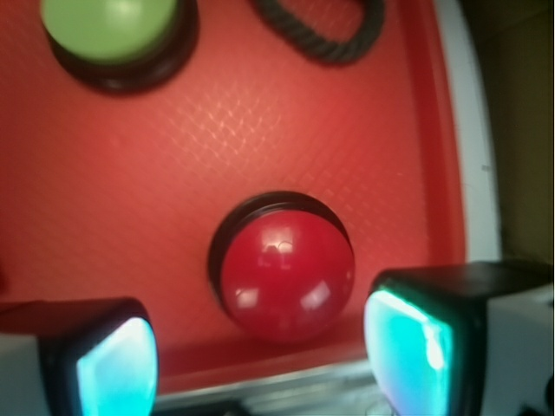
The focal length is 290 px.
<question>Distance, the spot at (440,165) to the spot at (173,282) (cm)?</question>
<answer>About 18.3cm apart.</answer>
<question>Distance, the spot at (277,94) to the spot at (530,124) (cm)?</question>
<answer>About 17.0cm apart.</answer>
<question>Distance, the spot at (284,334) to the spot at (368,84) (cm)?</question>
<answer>About 16.0cm apart.</answer>
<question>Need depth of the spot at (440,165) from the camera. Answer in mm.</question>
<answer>The camera is 177mm from the spot at (440,165).</answer>
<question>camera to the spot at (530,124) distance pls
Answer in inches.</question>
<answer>It's roughly 6.8in from the lens.</answer>
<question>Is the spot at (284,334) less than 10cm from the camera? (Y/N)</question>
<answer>N</answer>
